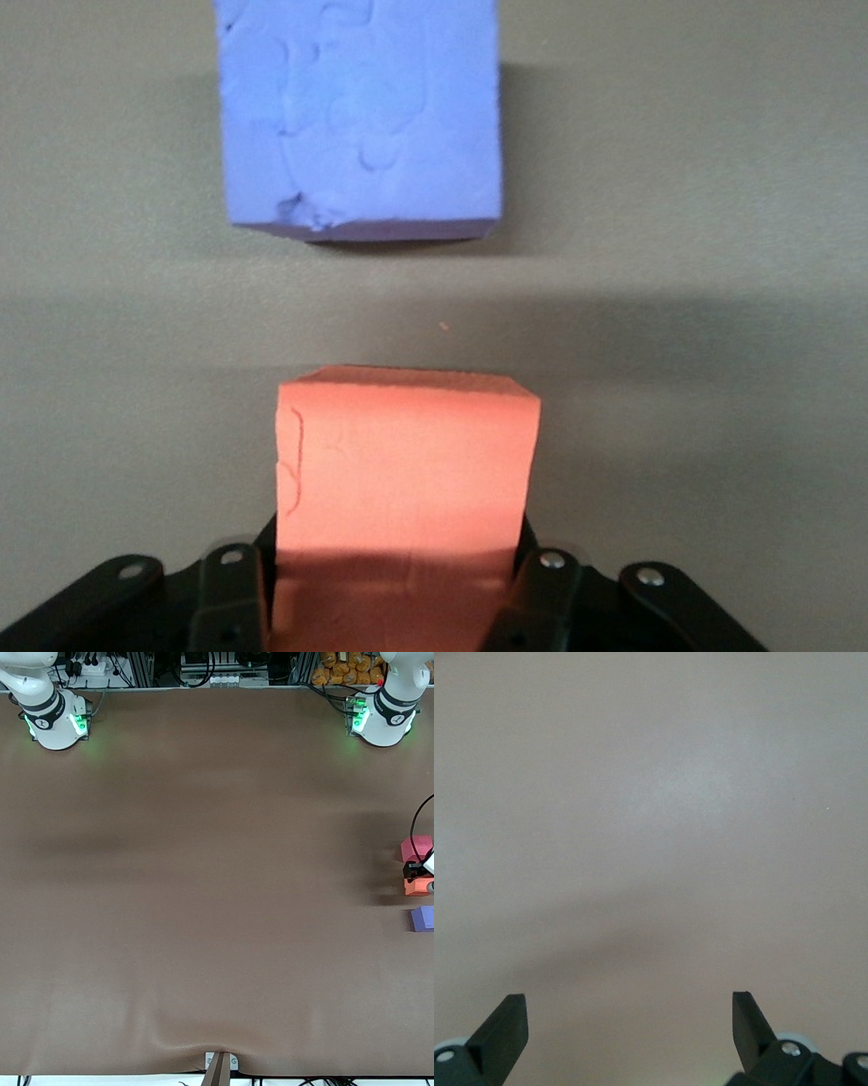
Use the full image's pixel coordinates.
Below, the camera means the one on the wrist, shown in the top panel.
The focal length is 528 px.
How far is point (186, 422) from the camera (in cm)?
18.3
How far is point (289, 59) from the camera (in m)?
0.112
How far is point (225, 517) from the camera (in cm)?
18.6
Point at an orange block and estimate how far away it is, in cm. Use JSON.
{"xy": [407, 455], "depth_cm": 11.7}
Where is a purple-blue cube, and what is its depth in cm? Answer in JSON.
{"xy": [359, 116], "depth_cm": 11.3}
